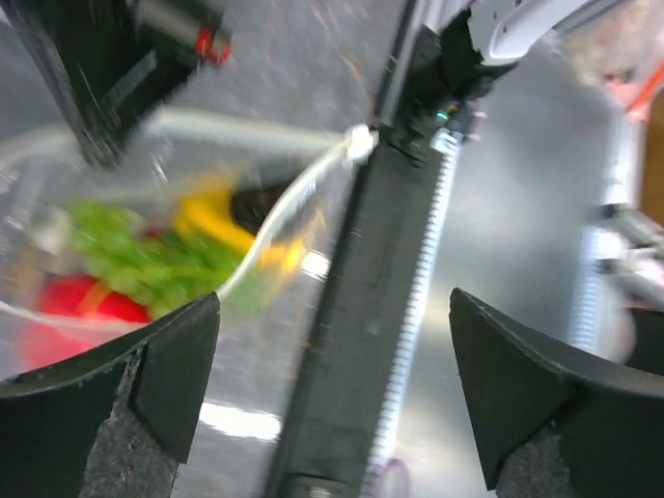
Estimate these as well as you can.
the point at (344, 363) distance to camera: 47.8 centimetres
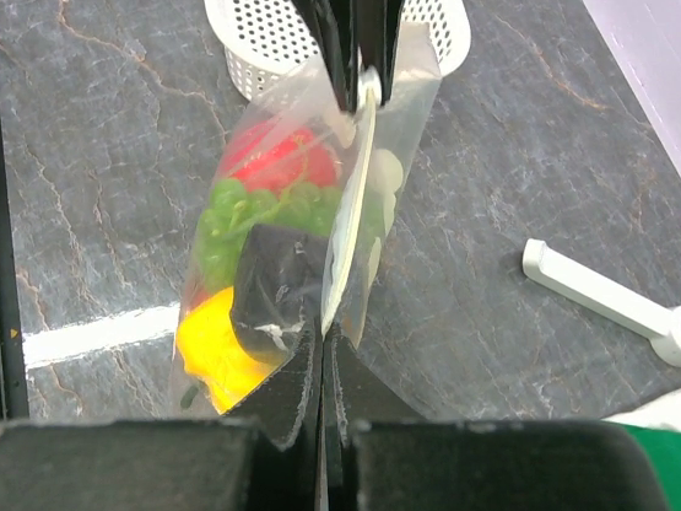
the point at (163, 329) distance to camera: 36.8 centimetres
